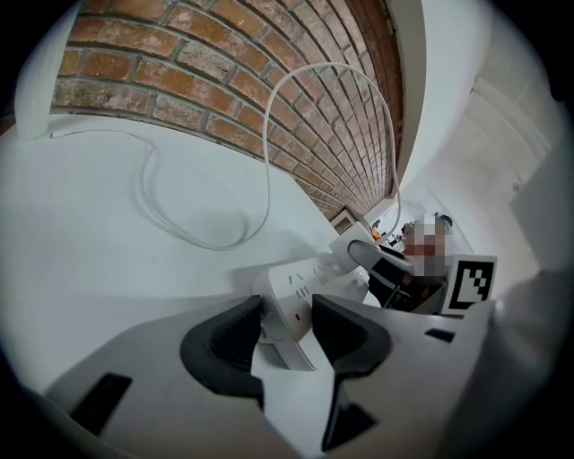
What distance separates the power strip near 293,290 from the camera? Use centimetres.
I'd say 11 cm.

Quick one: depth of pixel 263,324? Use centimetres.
Pixel 263,324 sits about 10 cm away.

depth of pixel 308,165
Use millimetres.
The depth is 554 mm.

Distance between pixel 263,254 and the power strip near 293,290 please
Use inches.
I get 3 in.

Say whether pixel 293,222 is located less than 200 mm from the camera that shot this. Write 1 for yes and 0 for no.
0

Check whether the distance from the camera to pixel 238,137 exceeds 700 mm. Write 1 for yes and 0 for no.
0

